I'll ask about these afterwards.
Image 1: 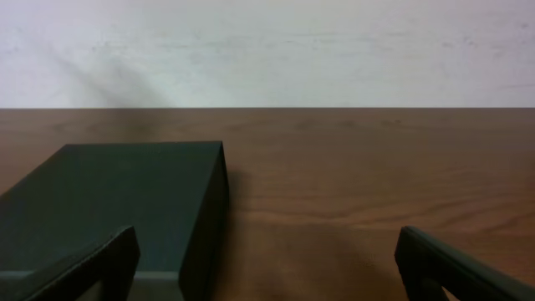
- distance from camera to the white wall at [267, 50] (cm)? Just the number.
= 55.1
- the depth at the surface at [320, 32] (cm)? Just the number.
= 52.2
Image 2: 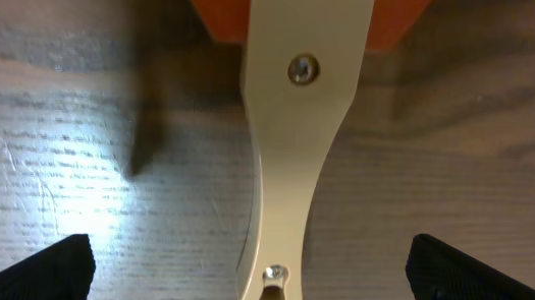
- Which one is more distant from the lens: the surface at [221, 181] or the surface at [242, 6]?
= surface at [221, 181]
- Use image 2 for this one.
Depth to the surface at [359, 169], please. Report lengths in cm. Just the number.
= 13.1
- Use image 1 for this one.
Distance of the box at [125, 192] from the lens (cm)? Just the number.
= 25.7
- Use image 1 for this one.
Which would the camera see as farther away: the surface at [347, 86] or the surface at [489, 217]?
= surface at [347, 86]
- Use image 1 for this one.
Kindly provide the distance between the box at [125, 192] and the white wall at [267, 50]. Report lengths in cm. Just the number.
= 40.5
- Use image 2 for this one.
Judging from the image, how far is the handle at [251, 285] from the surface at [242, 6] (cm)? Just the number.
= 9.7
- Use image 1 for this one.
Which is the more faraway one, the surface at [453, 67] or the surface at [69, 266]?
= surface at [453, 67]
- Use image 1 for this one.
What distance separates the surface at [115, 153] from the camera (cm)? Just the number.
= 31.7
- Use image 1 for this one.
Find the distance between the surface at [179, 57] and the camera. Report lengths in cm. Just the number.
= 57.7
